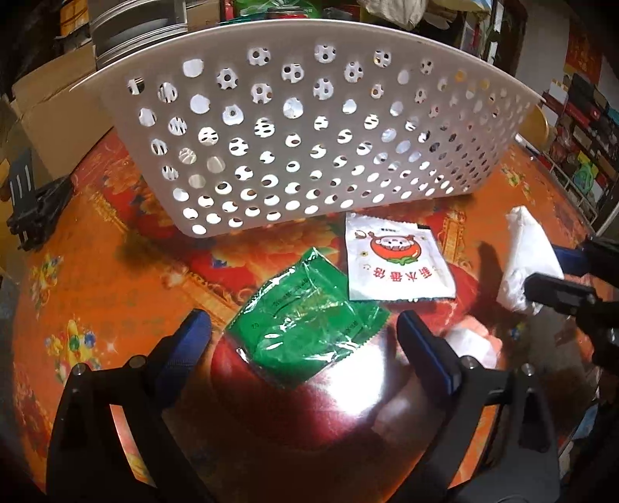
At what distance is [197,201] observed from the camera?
0.114m

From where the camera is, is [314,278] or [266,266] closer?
[314,278]

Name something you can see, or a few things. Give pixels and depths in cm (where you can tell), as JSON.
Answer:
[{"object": "white snack packet", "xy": [397, 263], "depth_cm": 13.1}, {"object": "orange patterned table", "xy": [97, 279]}, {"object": "green plastic packet", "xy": [306, 327], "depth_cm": 10.5}, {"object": "white perforated basket", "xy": [310, 136], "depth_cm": 9.5}]

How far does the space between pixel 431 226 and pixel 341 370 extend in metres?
0.125

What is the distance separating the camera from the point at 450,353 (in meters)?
0.072

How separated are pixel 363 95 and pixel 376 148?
32 mm

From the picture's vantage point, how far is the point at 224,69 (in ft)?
0.202

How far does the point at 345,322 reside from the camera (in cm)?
10.8

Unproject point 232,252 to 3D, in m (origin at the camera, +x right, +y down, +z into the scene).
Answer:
(-0.046, 0.005, 0.151)

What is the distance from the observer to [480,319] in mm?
120

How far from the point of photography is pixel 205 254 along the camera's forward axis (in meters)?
0.149

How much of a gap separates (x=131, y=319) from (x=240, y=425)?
93 millimetres

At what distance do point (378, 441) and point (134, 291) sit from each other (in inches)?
6.79

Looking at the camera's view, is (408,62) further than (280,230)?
No

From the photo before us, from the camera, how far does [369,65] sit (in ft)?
0.225

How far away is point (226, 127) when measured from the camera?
0.271 feet

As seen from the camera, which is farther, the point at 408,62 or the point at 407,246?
the point at 407,246

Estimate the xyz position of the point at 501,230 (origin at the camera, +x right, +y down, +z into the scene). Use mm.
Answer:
(186, -13, 165)
